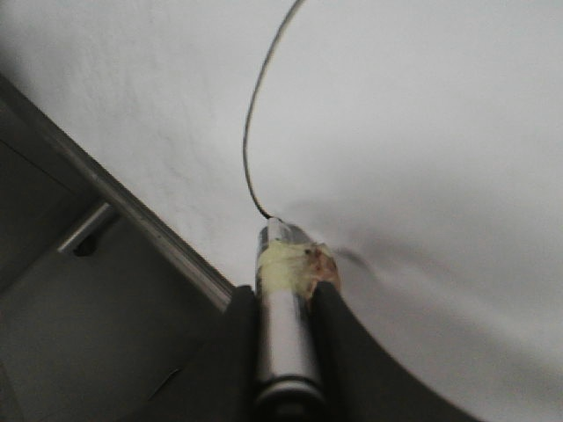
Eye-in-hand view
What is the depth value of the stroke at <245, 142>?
19.5 centimetres.

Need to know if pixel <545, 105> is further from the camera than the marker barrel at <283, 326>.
Yes.

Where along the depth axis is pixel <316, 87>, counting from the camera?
16.4 centimetres.

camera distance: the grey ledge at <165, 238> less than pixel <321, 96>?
No.

